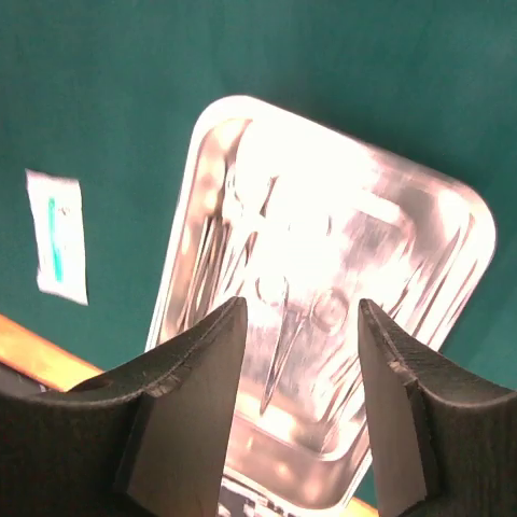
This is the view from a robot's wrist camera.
hand lined up w/ the tray seen at (302, 220) to within 3 cm? Yes or no?

No

If the gripper moves 10 cm in the direction it points, is it still short of the white packet seen at (55, 196), or not? Yes or no?

Yes

Sideways move to line up with the white packet seen at (55, 196), please. Use cm. Digits only. Count left as positive.

18.6

